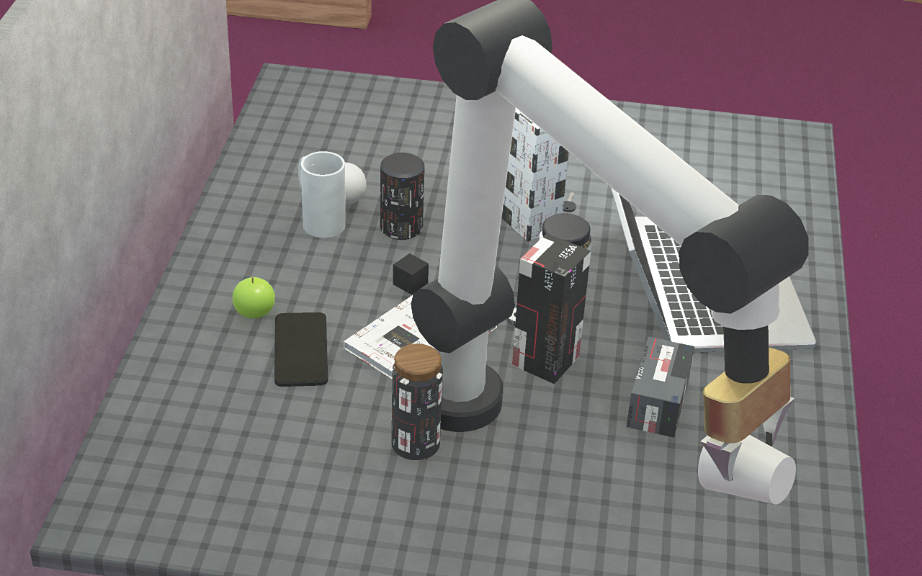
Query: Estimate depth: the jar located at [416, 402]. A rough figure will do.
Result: Roughly 1.9 m.
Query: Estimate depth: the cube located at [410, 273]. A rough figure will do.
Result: Roughly 2.3 m.
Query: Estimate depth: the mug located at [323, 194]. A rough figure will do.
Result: Roughly 2.3 m.
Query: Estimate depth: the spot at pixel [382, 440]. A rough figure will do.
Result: Roughly 2.0 m.
